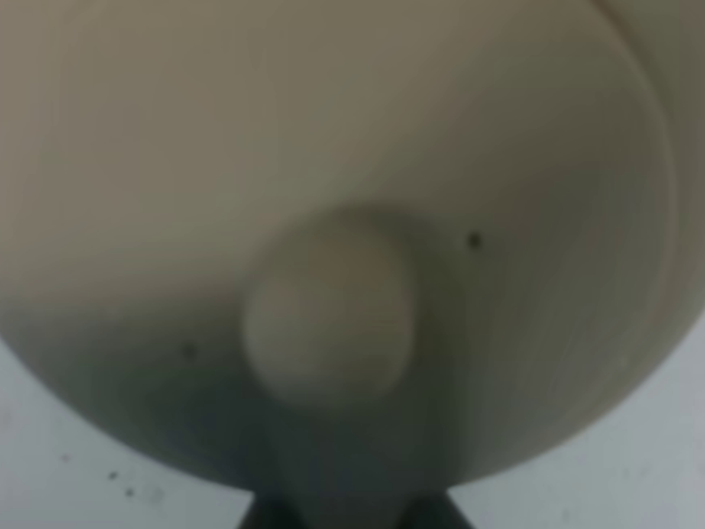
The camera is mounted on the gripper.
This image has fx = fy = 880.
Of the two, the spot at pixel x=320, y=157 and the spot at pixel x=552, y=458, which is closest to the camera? The spot at pixel x=320, y=157.
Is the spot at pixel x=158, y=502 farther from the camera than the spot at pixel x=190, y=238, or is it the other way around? The spot at pixel x=158, y=502.
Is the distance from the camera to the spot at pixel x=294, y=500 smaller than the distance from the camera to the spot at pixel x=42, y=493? Yes.
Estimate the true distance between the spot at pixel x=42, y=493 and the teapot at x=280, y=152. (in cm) 12.3 cm.
